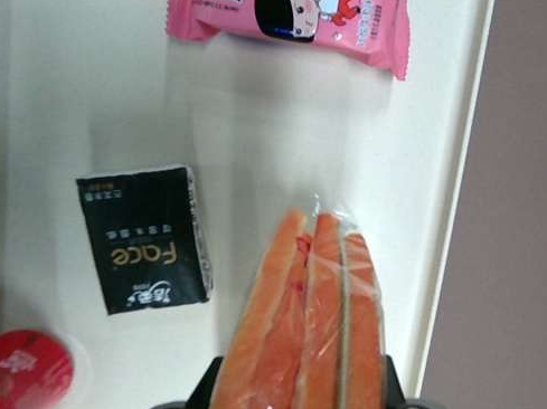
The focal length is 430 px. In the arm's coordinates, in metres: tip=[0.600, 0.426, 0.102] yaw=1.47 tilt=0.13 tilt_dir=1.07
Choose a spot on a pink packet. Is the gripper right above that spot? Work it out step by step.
Pink packet: at (289, 7)
Going straight down, the gripper lands at: (305, 373)
Offset right in the picture ≈ 0.001 m
Offset up in the picture ≈ 0.145 m
Picture right, in the arm's axes = (cos(yaw), sin(yaw)) = (cos(1.47), sin(1.47)) = (0.101, 0.995)
Picture up, in the arm's axes = (-sin(yaw), cos(yaw)) = (-0.995, 0.101)
Move = offset right · picture right + offset up · picture up = 0.001 · (0.101, 0.995) + 0.145 · (-0.995, 0.101) = (-0.144, 0.016) m
Goal = tip + move = (0.600, 0.426) + (-0.144, 0.016) = (0.456, 0.442) m
Distance to move = √((-0.144)² + 0.016²) = 0.145 m
Lined up (within 0.02 m)? 0.145 ≥ 0.02, so no
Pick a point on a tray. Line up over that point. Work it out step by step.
Tray: at (250, 123)
Going straight down, the gripper lands at: (305, 373)
Offset right in the picture ≈ -0.022 m
Offset up in the picture ≈ 0.094 m
Picture right, in the arm's axes = (cos(yaw), sin(yaw)) = (cos(1.47), sin(1.47)) = (0.101, 0.995)
Picture up, in the arm's axes = (-sin(yaw), cos(yaw)) = (-0.995, 0.101)
Move = offset right · picture right + offset up · picture up = -0.022 · (0.101, 0.995) + 0.094 · (-0.995, 0.101) = (-0.096, -0.012) m
Goal = tip + move = (0.600, 0.426) + (-0.096, -0.012) = (0.504, 0.414) m
Distance to move = √((-0.096)² + (-0.012)²) = 0.097 m
Lined up before the move (within 0.02 m)? 0.097 ≥ 0.02, so no
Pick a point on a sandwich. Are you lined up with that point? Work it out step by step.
Sandwich: at (304, 336)
Going straight down, the gripper lands at: (305, 373)
Offset right in the picture ≈ 0.000 m
Offset up in the picture ≈ 0.024 m
Picture right, in the arm's axes = (cos(yaw), sin(yaw)) = (cos(1.47), sin(1.47)) = (0.101, 0.995)
Picture up, in the arm's axes = (-sin(yaw), cos(yaw)) = (-0.995, 0.101)
Move = offset right · picture right + offset up · picture up = 0.000 · (0.101, 0.995) + 0.024 · (-0.995, 0.101) = (-0.024, 0.002) m
Goal = tip + move = (0.600, 0.426) + (-0.024, 0.002) = (0.576, 0.428) m
Distance to move = √((-0.024)² + 0.002²) = 0.024 m
Lined up (within 0.02 m)? 0.024 ≥ 0.02, so no
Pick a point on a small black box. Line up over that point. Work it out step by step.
Small black box: at (148, 239)
Going straight down, the gripper lands at: (305, 373)
Offset right in the picture ≈ -0.073 m
Offset up in the picture ≈ 0.037 m
Picture right, in the arm's axes = (cos(yaw), sin(yaw)) = (cos(1.47), sin(1.47)) = (0.101, 0.995)
Picture up, in the arm's axes = (-sin(yaw), cos(yaw)) = (-0.995, 0.101)
Move = offset right · picture right + offset up · picture up = -0.073 · (0.101, 0.995) + 0.037 · (-0.995, 0.101) = (-0.044, -0.069) m
Goal = tip + move = (0.600, 0.426) + (-0.044, -0.069) = (0.556, 0.357) m
Distance to move = √((-0.044)² + (-0.069)²) = 0.082 m
Lined up before the move (within 0.02 m)? 0.082 ≥ 0.02, so no
